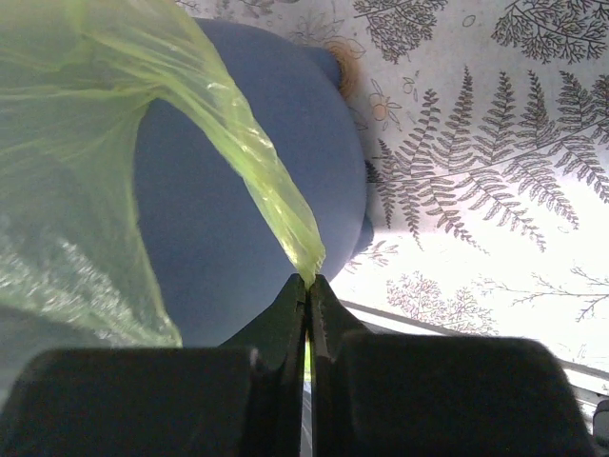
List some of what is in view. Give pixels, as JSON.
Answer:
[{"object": "bin", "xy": [239, 209]}, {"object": "stretched green strip", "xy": [277, 199]}]

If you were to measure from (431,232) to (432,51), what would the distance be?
105 millimetres

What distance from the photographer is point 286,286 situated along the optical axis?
0.124m

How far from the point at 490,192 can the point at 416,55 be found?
0.086 m

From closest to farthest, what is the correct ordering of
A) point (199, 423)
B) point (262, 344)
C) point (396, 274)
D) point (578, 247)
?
point (199, 423), point (262, 344), point (578, 247), point (396, 274)

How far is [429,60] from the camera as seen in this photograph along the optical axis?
0.657 ft

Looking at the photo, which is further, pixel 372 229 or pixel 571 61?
pixel 372 229

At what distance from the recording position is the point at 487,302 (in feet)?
0.733

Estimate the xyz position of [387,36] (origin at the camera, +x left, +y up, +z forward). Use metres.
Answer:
(-0.048, 0.114, 0.213)

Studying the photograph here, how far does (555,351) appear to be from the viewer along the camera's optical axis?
20.3 cm

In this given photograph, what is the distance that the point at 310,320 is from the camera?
0.098 meters

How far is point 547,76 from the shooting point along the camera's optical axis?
0.165 m

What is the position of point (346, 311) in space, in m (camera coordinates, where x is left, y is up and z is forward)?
(-0.011, -0.021, 0.100)

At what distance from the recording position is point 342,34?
23.4 centimetres

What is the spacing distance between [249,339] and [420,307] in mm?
206

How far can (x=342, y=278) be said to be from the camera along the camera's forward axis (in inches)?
12.39

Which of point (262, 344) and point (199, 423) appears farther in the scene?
point (262, 344)
